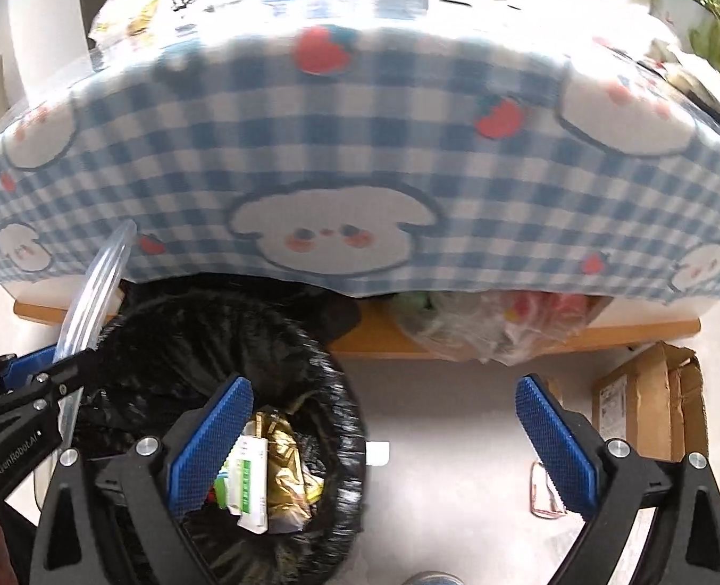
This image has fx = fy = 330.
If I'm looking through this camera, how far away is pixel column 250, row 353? 0.315 m
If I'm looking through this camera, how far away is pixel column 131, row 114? 0.113 m
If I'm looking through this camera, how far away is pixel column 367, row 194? 0.160 m
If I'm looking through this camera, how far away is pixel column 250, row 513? 0.296 m
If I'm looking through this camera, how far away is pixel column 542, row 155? 0.130 m
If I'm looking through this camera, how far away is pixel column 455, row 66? 0.101 m
